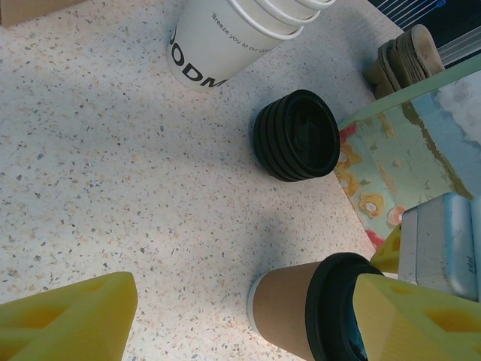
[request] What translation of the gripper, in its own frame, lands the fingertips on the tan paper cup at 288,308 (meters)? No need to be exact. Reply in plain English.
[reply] Measured from the fingertips in the end effector's frame, the tan paper cup at 288,308 lies 0.03 meters right, 0.11 meters down and 0.08 meters forward.
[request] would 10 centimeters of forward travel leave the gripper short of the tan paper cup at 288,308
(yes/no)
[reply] No.
